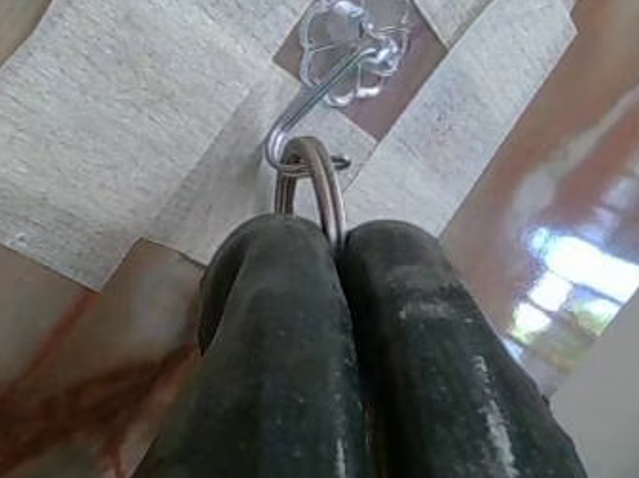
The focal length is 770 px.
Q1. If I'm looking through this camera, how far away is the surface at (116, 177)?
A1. 10.9 cm

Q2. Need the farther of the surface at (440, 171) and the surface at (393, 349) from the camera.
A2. The surface at (440, 171)

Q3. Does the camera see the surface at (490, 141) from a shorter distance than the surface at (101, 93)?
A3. Nope

